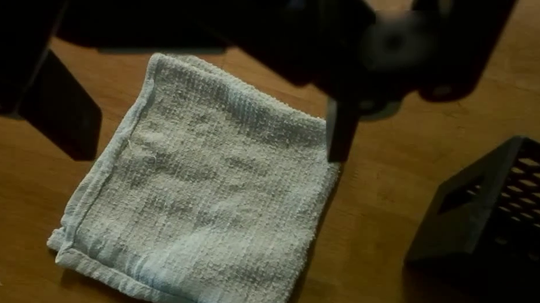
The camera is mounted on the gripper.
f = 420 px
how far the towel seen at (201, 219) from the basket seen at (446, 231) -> about 195 mm
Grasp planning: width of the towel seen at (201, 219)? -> about 196 mm
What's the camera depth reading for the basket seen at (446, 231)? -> about 296 mm
